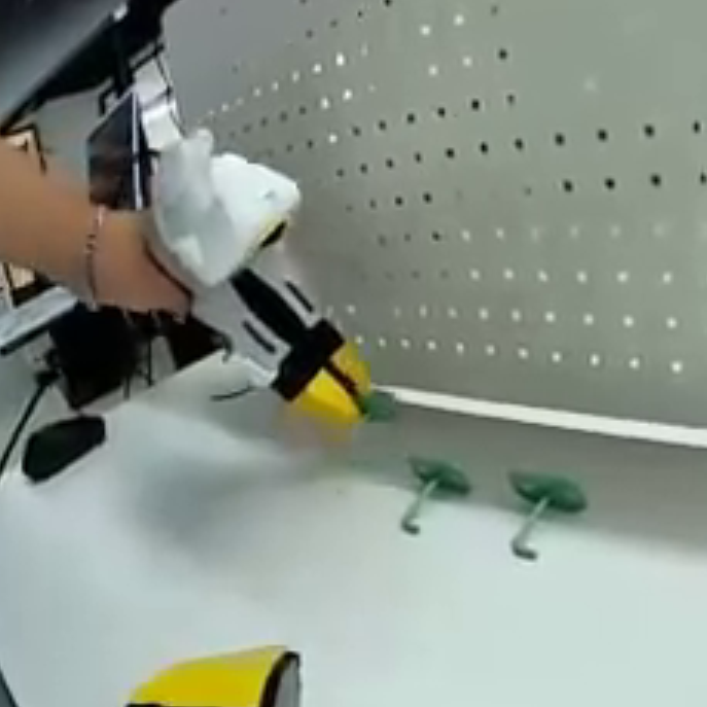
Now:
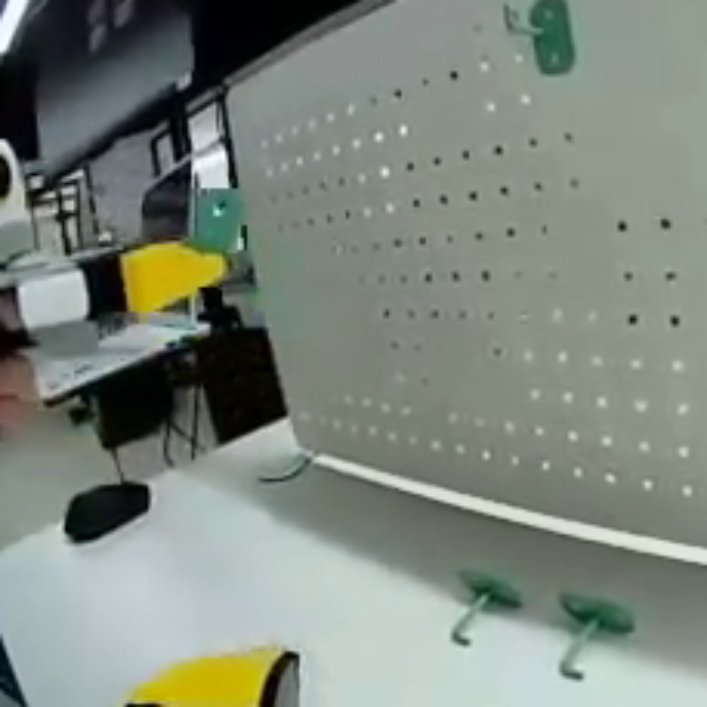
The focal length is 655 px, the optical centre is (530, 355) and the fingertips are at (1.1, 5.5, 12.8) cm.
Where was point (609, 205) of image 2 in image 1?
[540, 78]
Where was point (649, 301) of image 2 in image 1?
[584, 168]
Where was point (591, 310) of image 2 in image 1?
[527, 187]
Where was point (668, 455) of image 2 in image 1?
[613, 326]
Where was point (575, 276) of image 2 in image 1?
[510, 154]
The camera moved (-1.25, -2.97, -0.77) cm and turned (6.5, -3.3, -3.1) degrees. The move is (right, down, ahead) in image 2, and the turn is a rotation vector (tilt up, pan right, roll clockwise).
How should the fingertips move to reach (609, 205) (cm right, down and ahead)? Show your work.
Match in image 1: (540, 78)
Lens distortion: too large to triangulate
Depth by eye ~ 34.5 cm
Right of the camera ~ 4.3 cm
Down from the camera ~ -8.1 cm
From the fingertips = (right, down, depth) - fingertips = (4.3, -8.1, 34.5) - (1.1, 5.5, 12.8) = (3.2, -13.6, 21.7) cm
Between the fingers? no
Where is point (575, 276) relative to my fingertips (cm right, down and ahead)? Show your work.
Match in image 1: (510, 154)
Lens distortion: too large to triangulate
Depth by eye ~ 37.3 cm
Right of the camera = (x - centre x) * depth / focal length = (575 - 530) * 37.3 / 655 = 2.6 cm
Down from the camera = (y - centre y) * depth / focal length = (276 - 355) * 37.3 / 655 = -4.5 cm
From the fingertips = (right, down, depth) - fingertips = (2.6, -4.5, 37.3) - (1.1, 5.5, 12.8) = (1.5, -10.0, 24.5) cm
Between the fingers? no
